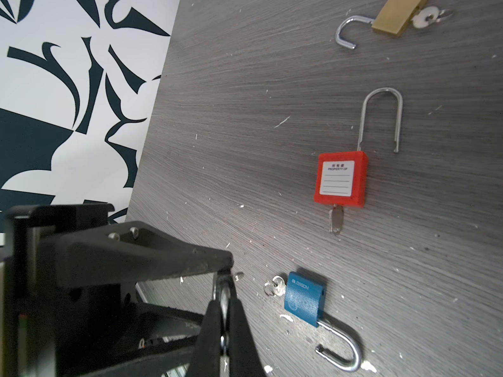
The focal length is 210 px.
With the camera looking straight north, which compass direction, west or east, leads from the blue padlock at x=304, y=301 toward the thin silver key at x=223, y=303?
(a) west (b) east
a
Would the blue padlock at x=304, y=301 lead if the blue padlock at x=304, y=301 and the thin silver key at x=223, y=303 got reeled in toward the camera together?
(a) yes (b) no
b
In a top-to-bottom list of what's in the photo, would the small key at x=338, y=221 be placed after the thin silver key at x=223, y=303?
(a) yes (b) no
b
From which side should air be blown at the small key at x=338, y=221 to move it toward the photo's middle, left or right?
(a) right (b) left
a
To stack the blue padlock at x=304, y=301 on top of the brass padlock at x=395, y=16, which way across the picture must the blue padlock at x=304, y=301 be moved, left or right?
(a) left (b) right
b
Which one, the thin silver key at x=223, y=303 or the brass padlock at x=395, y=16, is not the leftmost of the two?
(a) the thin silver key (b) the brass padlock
b
